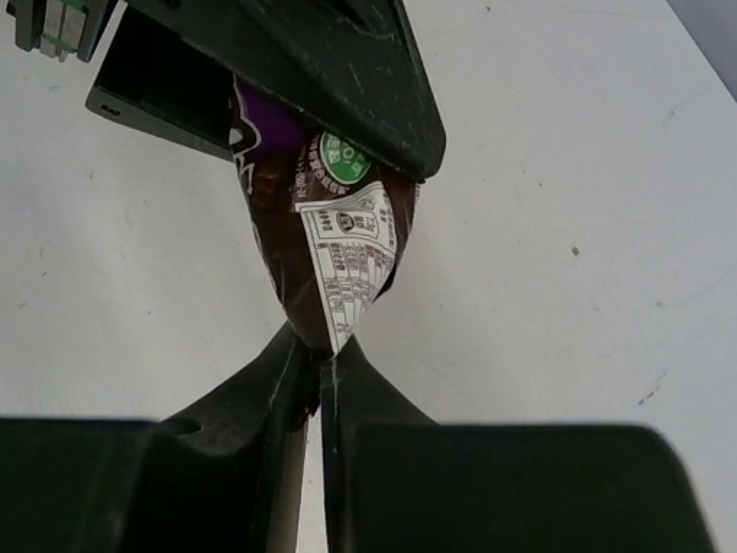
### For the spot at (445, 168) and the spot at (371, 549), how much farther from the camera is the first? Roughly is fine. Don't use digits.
Thirty-eight centimetres

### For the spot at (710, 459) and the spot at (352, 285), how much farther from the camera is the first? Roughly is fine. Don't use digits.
Twenty-nine centimetres

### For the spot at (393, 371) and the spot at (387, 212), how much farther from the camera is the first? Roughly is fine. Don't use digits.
Twenty-four centimetres

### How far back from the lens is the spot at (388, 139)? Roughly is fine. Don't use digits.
Thirteen centimetres

